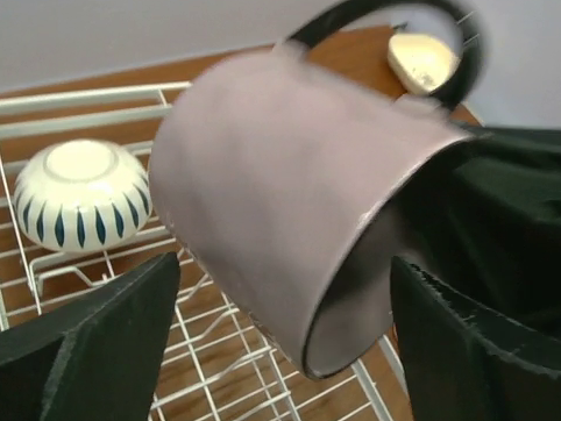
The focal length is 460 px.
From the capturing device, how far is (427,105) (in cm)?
13.0

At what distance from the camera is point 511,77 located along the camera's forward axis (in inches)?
29.95

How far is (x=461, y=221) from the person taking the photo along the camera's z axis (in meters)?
0.146

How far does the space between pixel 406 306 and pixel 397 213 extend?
4.7 centimetres

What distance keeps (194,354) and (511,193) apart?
36.2 cm

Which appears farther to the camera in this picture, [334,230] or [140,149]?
[140,149]

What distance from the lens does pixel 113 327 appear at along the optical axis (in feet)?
0.337

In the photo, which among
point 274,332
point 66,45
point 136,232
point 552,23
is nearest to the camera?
point 274,332

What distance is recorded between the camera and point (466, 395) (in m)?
0.081

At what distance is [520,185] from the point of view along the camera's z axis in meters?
0.125

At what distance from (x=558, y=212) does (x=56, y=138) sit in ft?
1.702

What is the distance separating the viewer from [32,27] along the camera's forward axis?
48.2cm

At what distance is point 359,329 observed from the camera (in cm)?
16.4

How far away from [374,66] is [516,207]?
699mm

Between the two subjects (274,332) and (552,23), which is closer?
(274,332)

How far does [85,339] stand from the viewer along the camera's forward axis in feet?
0.295

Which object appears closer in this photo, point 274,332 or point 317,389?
point 274,332

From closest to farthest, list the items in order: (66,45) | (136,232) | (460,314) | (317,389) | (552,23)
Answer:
(460,314)
(136,232)
(317,389)
(66,45)
(552,23)

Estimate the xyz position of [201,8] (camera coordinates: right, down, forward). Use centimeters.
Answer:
(-10.1, -26.2, 58.2)

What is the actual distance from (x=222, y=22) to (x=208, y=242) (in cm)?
55.2

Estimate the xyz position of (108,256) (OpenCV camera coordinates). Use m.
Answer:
(-0.165, 0.044, 0.449)

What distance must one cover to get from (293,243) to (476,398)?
2.15 inches

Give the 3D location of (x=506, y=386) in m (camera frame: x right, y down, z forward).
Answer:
(0.033, 0.026, 0.065)
